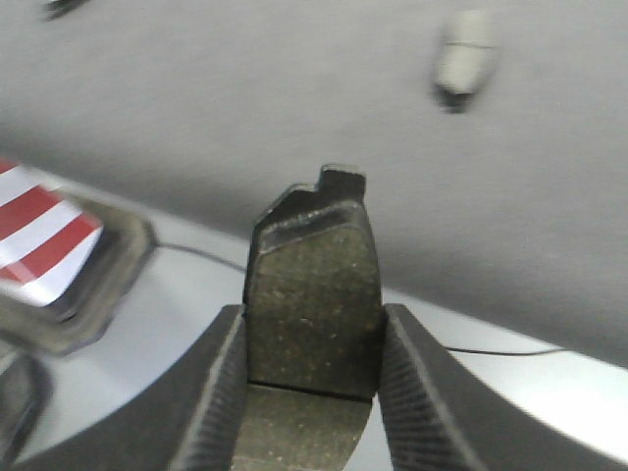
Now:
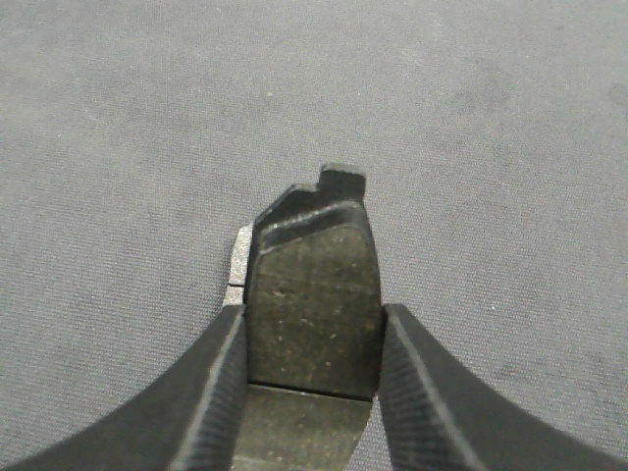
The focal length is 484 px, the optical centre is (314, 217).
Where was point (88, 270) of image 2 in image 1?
[343, 27]
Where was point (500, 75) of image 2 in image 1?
out of view
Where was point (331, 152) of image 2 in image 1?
out of view
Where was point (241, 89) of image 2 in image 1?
out of view
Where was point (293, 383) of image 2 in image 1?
moved
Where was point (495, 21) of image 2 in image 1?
out of view
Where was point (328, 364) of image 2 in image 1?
moved
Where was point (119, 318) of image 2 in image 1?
[368, 57]
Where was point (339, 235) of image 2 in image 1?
moved
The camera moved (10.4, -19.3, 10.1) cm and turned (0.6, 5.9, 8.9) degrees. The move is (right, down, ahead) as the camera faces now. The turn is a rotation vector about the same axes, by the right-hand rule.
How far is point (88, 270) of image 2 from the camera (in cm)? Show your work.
Same point in image 1: (343, 27)
Lens distortion: small
With the camera's turn undone = (343, 27) rotated by (-0.6, -5.9, -8.9) degrees = (264, 34)
Parallax in y = 34 - 270 = -236 px
Pixels from centre = 34 - 217 = -183 px
Depth = (focal length * move down - pixels from centre * move ahead) / parallax = (484 * (-19.3) - (-183) * 10.1) / (-236) = (-9341.2 - (-1848.3)) / (-236) = -7492.9 / (-236) = 31.7 cm
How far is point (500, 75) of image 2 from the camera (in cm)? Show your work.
Same point in image 1: out of view, so can't triangulate
Depth by eye ≈ 39.5 cm
